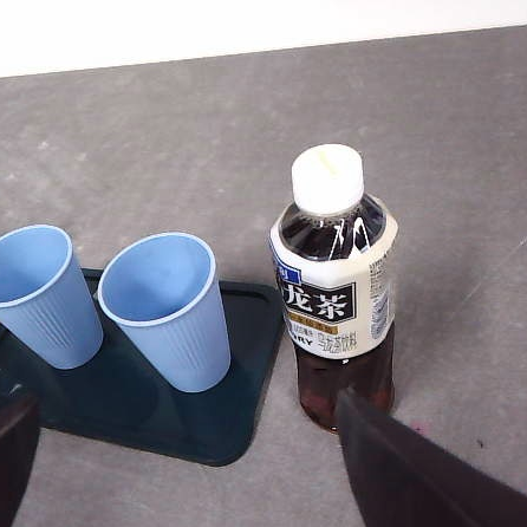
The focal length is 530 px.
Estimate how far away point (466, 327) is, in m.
0.393
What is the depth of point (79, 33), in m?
0.792
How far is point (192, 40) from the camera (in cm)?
75.6
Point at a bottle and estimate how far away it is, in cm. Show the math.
Pixel: (332, 239)
Opposite edges: (281, 295), (392, 277)
Size in pixels = √((392 − 281)² + (295 − 277)²) = 112 px
Real size ≈ 5.4 cm
Distance = focal length × real size ÷ size in pixels = 530 × 5.4 ÷ 112 = 25.6 cm
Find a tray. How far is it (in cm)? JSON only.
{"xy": [114, 398], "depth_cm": 42.3}
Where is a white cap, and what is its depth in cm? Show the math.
Pixel: (326, 171)
Opposite edges: (327, 144), (327, 215)
Size in pixels = 215 − 144 = 71 px
Real size ≈ 3.2 cm
Distance = focal length × real size ÷ size in pixels = 530 × 3.2 ÷ 71 = 23.9 cm
